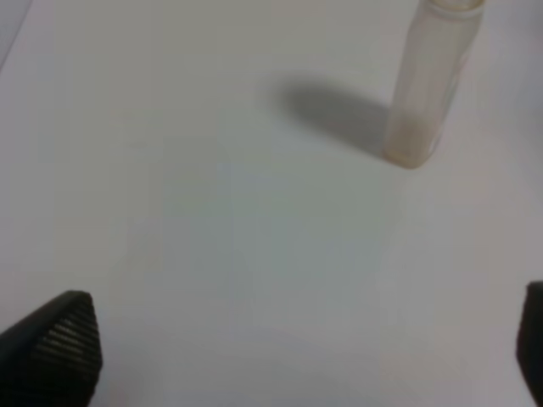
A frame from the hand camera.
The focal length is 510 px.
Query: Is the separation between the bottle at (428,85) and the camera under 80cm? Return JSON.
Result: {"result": true}
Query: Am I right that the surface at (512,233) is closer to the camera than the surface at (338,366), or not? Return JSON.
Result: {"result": false}
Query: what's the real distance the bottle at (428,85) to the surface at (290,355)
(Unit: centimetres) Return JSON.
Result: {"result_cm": 19.4}
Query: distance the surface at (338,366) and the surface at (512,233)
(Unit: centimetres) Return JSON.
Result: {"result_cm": 15.7}
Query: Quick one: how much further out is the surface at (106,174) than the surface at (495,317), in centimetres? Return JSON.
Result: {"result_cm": 8.3}
